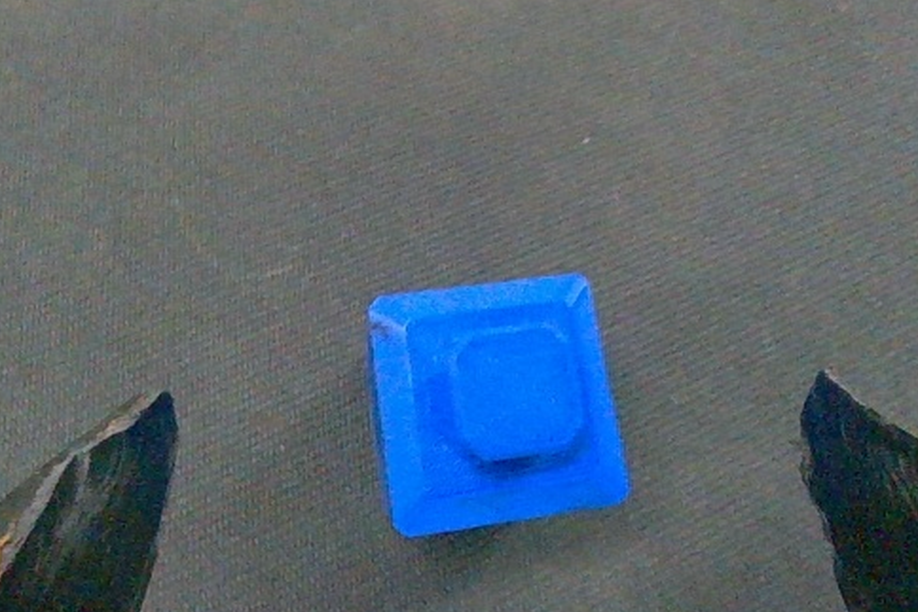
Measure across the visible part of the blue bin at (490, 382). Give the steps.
Actual span: about 4.6 cm
Endpoints: (475, 287), (512, 519)
Span in the image = sqrt((512 - 475)^2 + (519 - 287)^2) = 235 px
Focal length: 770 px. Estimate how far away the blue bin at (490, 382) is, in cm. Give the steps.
Distance = focal length * actual span / span in the image = 770 * 4.6 / 235 = 15.1 cm
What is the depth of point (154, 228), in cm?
23.1
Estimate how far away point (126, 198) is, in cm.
23.3
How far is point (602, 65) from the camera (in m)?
0.26
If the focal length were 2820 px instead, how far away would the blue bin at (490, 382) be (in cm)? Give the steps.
Distance = focal length * actual span / span in the image = 2820 * 4.6 / 235 = 55.2 cm
